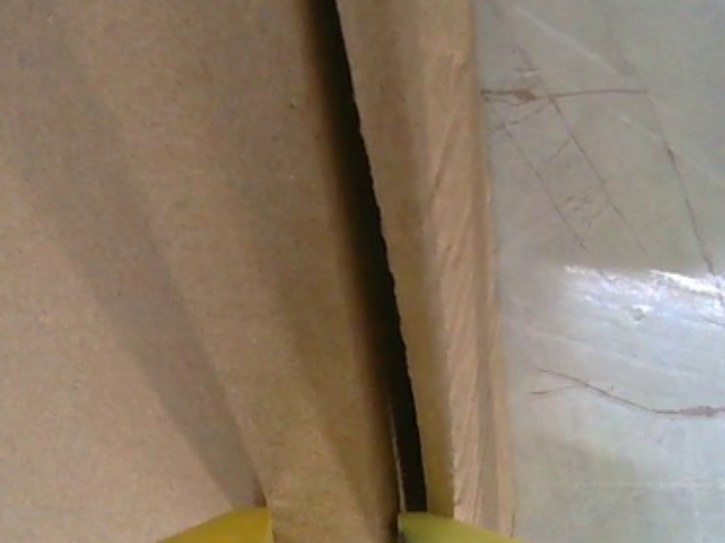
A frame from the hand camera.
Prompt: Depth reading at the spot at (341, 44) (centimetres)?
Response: Looks like 8.2 centimetres.

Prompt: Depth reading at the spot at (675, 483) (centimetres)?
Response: Looks like 12.2 centimetres.

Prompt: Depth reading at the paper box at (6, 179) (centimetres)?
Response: Looks like 11.2 centimetres.

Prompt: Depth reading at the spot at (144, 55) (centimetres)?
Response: Looks like 8.9 centimetres.

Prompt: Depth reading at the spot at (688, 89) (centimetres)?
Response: Looks like 9.0 centimetres.

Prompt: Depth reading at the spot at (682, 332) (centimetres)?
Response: Looks like 10.7 centimetres.

